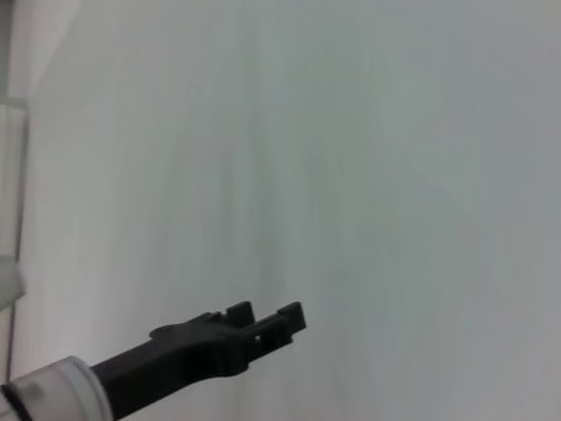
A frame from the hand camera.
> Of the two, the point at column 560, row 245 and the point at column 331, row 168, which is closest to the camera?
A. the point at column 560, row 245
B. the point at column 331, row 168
A
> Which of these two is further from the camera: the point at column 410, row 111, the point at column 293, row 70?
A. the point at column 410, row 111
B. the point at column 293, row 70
B
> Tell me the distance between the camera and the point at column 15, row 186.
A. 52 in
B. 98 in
B
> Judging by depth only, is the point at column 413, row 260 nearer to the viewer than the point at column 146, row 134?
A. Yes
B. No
A
